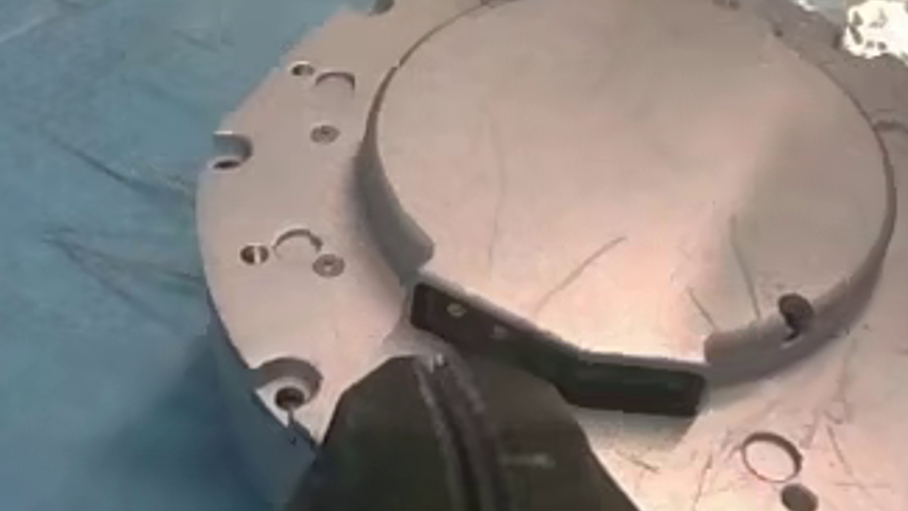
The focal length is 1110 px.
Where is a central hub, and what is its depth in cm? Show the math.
Location: (618, 171)
Opposite edges: (373, 122), (891, 225)
Apparent span = sqrt((891 - 373)^2 + (225 - 122)^2) = 528 px
Physical span: about 5.8 cm
Distance = focal length * physical span / apparent span = 1110 * 5.8 / 528 = 12.2 cm
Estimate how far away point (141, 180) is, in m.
0.19
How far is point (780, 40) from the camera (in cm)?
13.9
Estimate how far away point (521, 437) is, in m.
0.08
